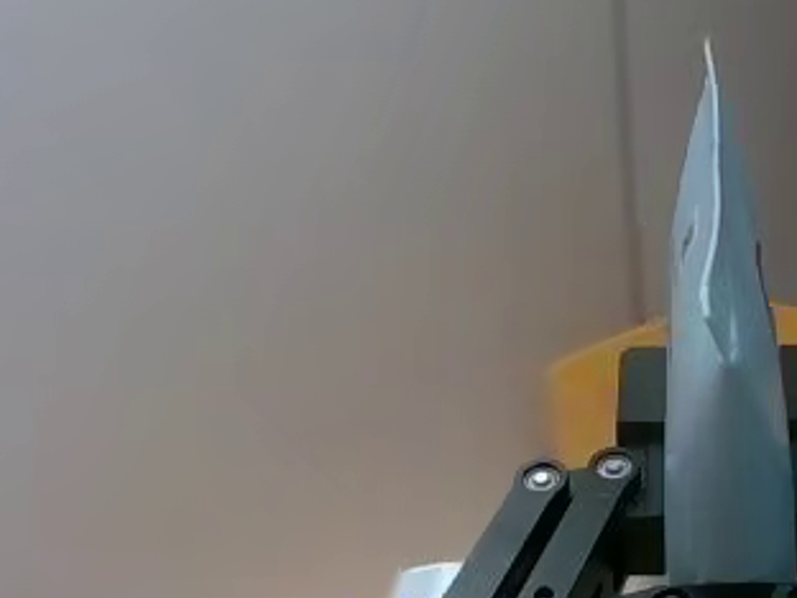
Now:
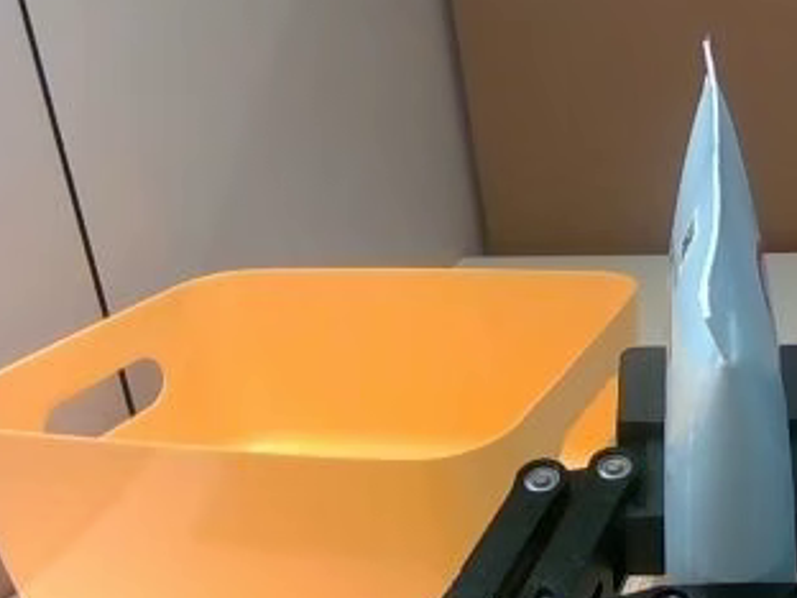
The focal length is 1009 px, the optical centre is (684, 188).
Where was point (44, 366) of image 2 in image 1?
[602, 356]
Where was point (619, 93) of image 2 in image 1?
out of view
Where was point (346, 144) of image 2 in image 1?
out of view
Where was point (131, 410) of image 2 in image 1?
hidden
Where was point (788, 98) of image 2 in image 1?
out of view
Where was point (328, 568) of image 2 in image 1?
out of view
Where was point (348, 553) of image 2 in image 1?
out of view
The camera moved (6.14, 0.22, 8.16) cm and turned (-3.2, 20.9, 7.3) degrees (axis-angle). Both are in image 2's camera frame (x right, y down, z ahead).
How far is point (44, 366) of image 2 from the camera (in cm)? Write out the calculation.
Same point in image 1: (602, 356)
Lens distortion: too large to triangulate
Estimated depth: about 52.0 cm
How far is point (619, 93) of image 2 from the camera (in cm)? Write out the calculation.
Same point in image 1: out of view, so can't triangulate
Estimated depth: about 91.8 cm
